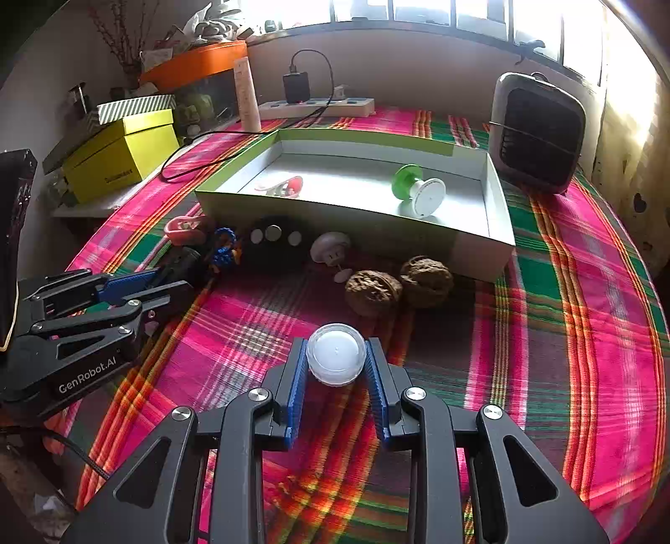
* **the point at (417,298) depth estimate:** 129 millimeters
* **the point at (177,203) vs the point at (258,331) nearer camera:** the point at (258,331)
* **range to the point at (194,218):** 196 millimeters
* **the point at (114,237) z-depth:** 233 millimeters
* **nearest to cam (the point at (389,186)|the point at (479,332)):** the point at (479,332)
